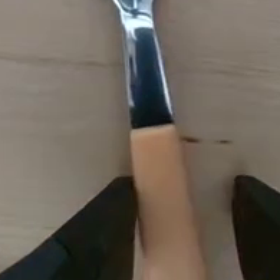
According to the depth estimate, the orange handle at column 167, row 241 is 3.8 inches from the camera.
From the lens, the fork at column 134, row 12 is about 3.6 inches away.
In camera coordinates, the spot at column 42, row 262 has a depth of 2.6 inches.
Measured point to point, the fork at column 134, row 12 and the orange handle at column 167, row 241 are 1.9 inches apart.
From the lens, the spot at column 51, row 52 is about 3.7 inches away.
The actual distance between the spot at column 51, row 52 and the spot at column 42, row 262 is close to 1.8 inches.
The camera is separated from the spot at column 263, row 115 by 3.8 inches.
